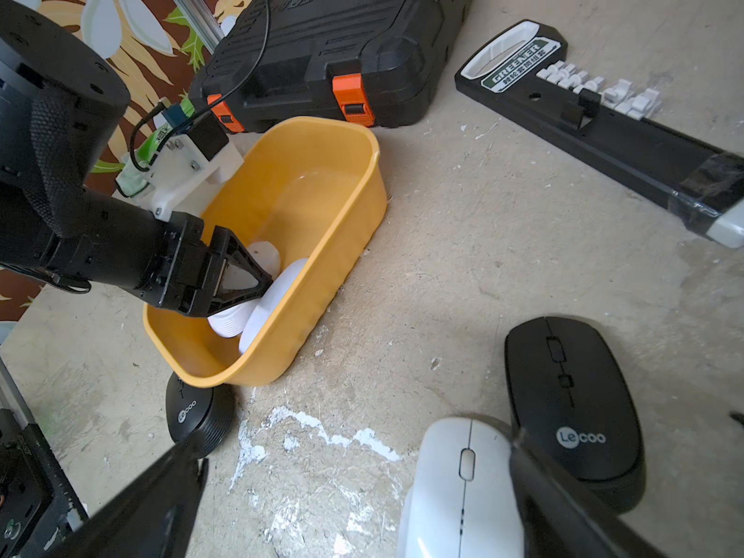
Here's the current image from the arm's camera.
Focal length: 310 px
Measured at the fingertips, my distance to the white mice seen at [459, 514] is 4.6 inches.
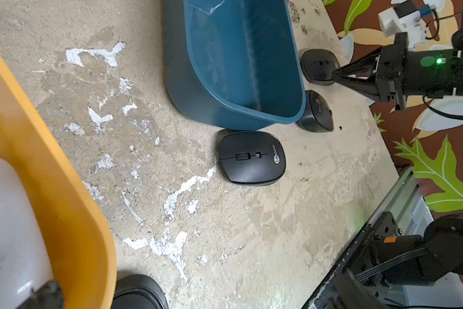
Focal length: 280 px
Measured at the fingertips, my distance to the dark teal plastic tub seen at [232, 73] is 12.0 inches.
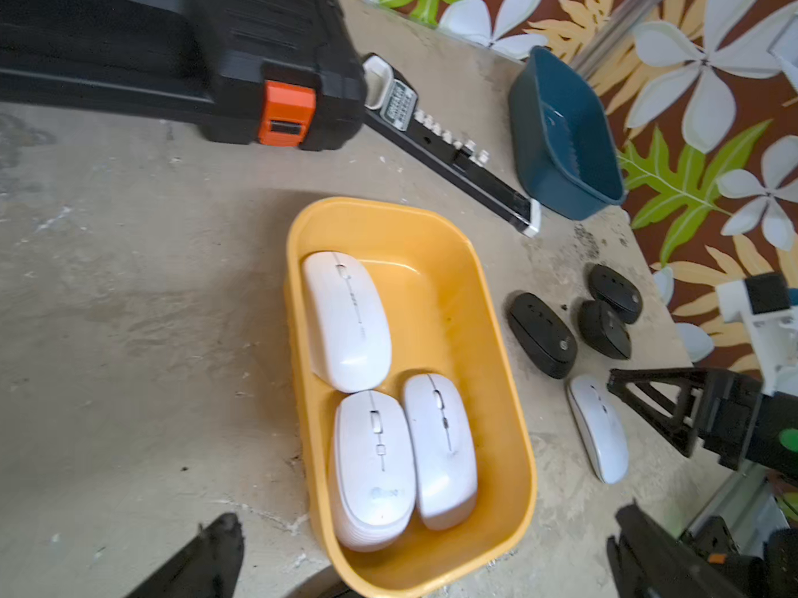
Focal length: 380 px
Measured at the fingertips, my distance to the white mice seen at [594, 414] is 14.4 inches.
